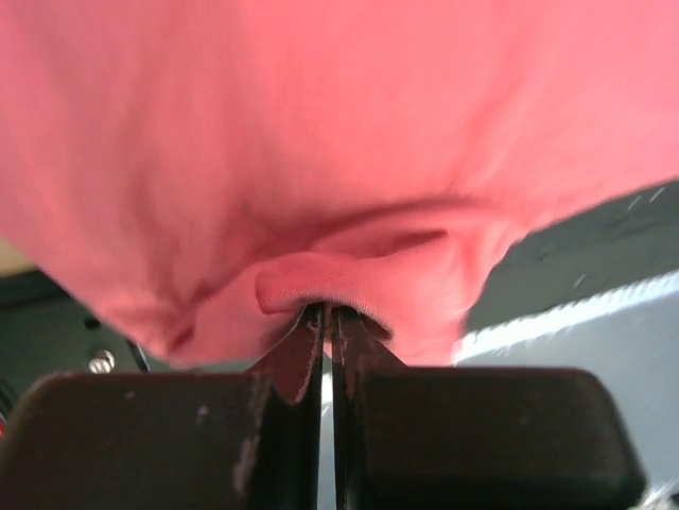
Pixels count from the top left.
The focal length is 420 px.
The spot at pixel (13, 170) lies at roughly 5.9 in from the camera.
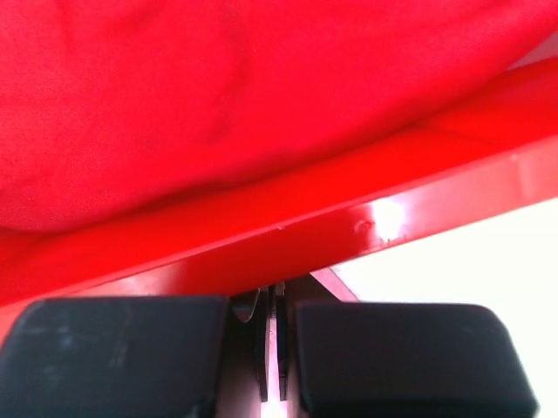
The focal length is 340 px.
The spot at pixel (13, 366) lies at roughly 1.2 in from the camera.
